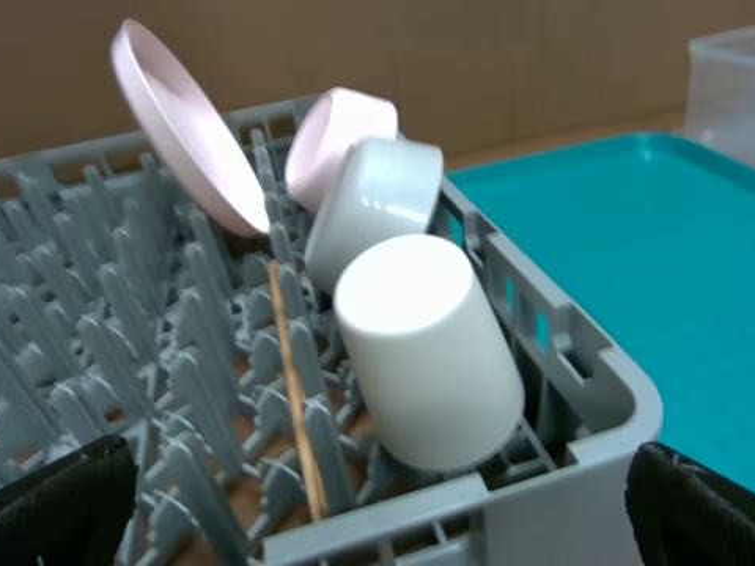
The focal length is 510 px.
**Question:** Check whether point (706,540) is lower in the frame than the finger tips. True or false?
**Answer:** true

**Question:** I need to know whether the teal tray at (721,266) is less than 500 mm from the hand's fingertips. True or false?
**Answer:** true

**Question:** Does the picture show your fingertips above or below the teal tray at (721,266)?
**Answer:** below

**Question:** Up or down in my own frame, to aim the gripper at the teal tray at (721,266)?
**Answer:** down

